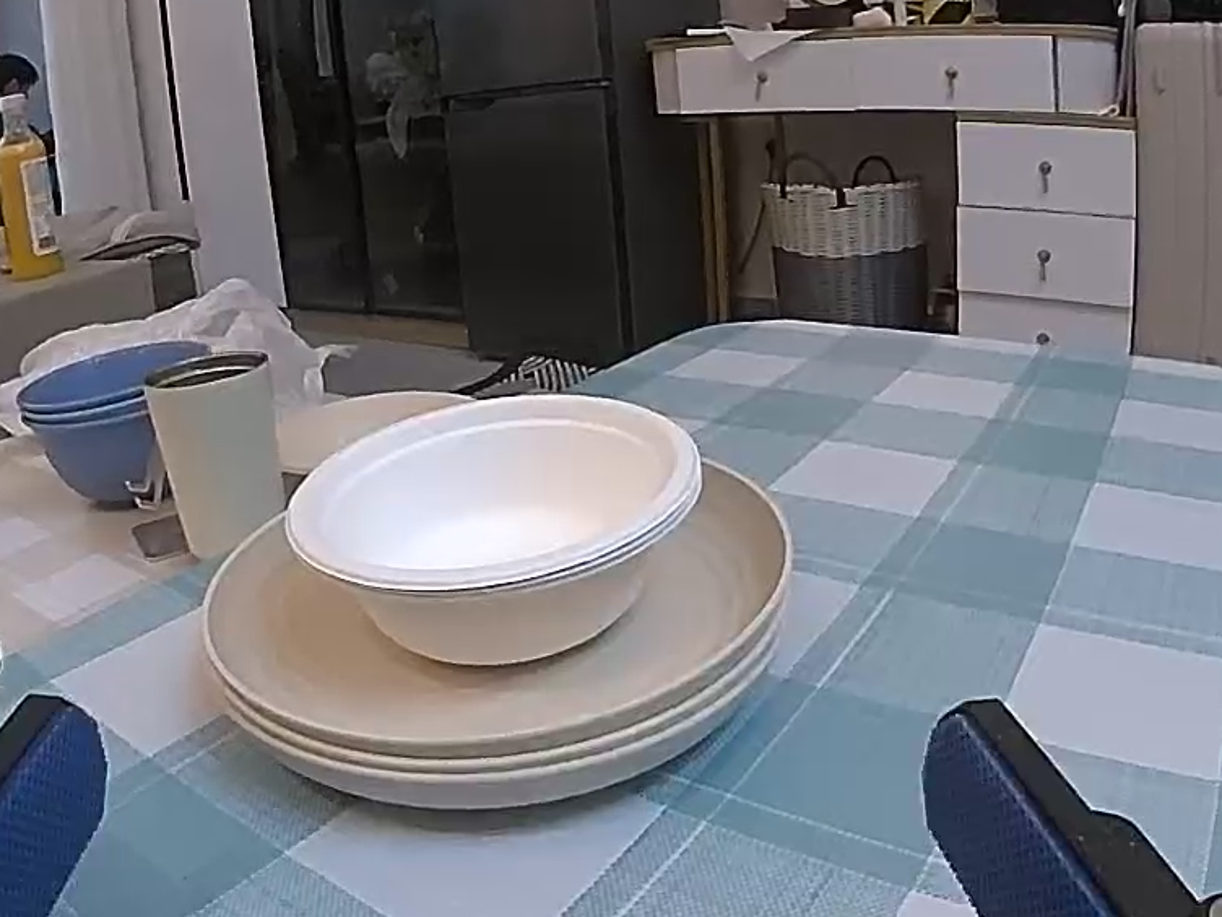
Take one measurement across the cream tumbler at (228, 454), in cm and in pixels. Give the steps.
Actual span ≈ 8.1 cm
Endpoints: (166, 471), (277, 442)
Span in pixels = √((277 − 166)² + (471 − 442)²) = 115 px
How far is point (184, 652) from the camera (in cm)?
40.0
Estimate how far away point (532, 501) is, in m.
0.391
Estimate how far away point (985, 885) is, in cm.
8.5
